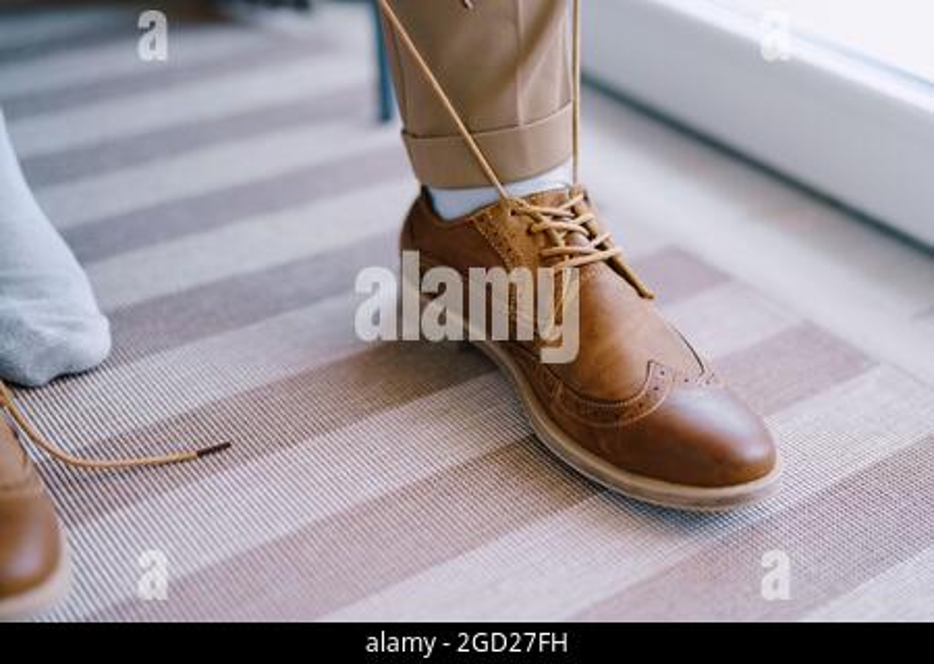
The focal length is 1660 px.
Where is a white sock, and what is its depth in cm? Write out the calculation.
Location: (488, 194)
Edge pixels: (434, 206), (573, 175)
Apparent size = √((573 − 434)² + (206 − 175)²) = 142 px
Physical size ≈ 8.5 cm
Distance = focal length × physical size ÷ apparent size = 1660 × 8.5 ÷ 142 = 99.4 cm
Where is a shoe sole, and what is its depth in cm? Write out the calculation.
Location: (617, 474)
Edge pixels: (472, 341), (754, 503)
Apparent size = √((754 − 472)² + (503 − 341)²) = 325 px
Physical size ≈ 17.3 cm
Distance = focal length × physical size ÷ apparent size = 1660 × 17.3 ÷ 325 = 88.4 cm
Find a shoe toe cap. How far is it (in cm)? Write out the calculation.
Location: (700, 440)
Edge pixels: (621, 440), (773, 443)
Apparent size = √((773 − 621)² + (443 − 440)²) = 152 px
Physical size ≈ 7.9 cm
Distance = focal length × physical size ÷ apparent size = 1660 × 7.9 ÷ 152 = 86.3 cm
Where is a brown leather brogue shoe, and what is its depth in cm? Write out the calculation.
Location: (617, 362)
Edge pixels: (426, 196), (737, 503)
Apparent size = √((737 − 426)² + (503 − 196)²) = 437 px
Physical size ≈ 23.7 cm
Distance = focal length × physical size ÷ apparent size = 1660 × 23.7 ÷ 437 = 90.0 cm
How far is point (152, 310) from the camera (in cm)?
107.3
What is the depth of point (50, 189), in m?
1.231
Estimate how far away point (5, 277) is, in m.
1.000
